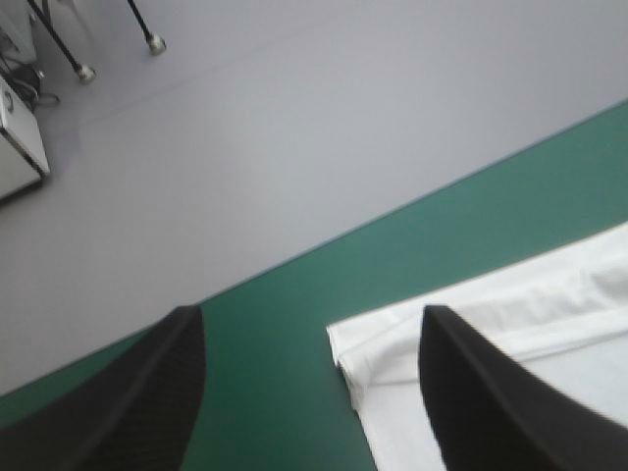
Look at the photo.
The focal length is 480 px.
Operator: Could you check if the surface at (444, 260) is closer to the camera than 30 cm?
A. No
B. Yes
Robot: A. No
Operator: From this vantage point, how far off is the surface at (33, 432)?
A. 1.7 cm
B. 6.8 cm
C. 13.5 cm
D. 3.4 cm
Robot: B. 6.8 cm
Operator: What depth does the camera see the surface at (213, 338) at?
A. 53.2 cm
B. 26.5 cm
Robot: A. 53.2 cm
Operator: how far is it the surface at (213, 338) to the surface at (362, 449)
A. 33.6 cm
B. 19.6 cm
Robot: B. 19.6 cm
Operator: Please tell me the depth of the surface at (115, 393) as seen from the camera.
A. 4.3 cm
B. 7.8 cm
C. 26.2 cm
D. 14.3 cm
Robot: B. 7.8 cm
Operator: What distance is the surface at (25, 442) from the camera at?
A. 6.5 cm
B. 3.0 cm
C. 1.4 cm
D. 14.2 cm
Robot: A. 6.5 cm
